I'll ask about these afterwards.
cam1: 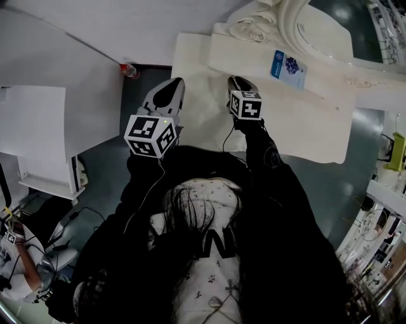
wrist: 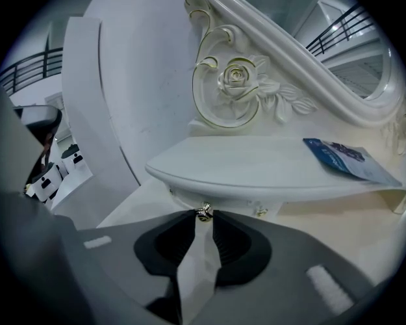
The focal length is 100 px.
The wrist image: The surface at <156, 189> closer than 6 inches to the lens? Nope
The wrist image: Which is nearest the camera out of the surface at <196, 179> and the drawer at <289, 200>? The drawer at <289, 200>
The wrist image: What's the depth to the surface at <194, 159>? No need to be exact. 5 inches
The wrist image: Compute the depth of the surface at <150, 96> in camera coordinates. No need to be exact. 10 inches
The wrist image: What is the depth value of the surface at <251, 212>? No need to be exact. 4 inches
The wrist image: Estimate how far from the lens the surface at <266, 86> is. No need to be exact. 4 inches
